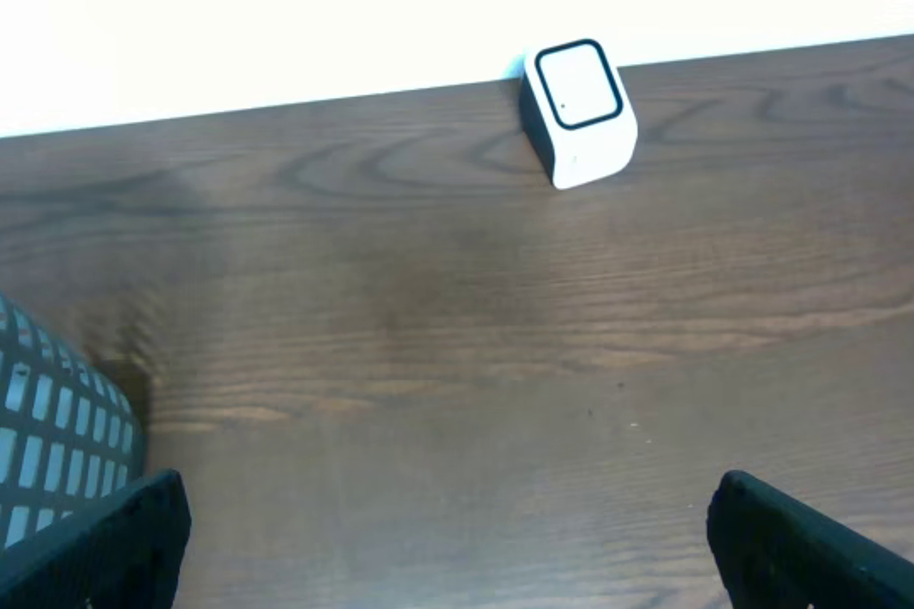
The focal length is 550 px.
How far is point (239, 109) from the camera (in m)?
0.614
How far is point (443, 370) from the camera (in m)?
0.493
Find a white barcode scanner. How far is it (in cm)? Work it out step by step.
Location: (579, 117)
Opposite edges: (554, 46), (598, 178)
Size in the image = sqrt((598 - 554)^2 + (178 - 46)^2) = 139 px
Real size ≈ 13.4 cm
Distance from the camera = focal length * real size / size in the image = 550 * 13.4 / 139 = 53.0 cm
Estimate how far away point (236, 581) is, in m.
0.424
